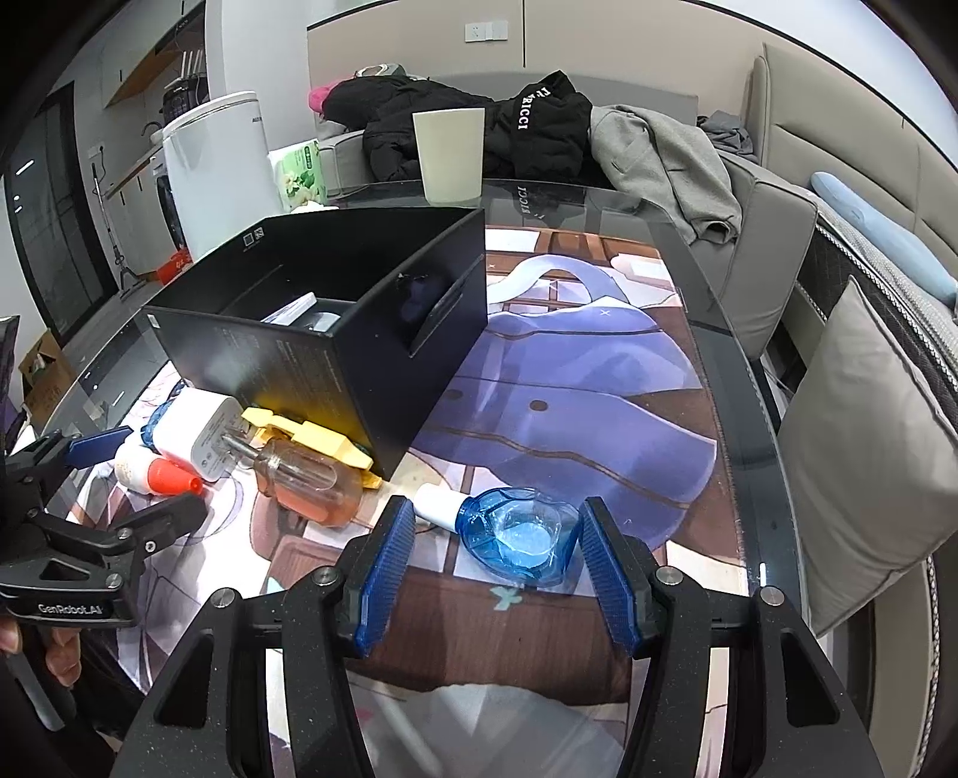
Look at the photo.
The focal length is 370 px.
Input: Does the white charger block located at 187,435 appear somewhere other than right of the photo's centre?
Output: yes
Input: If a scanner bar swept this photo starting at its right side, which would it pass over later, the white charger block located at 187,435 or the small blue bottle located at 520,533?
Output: the white charger block
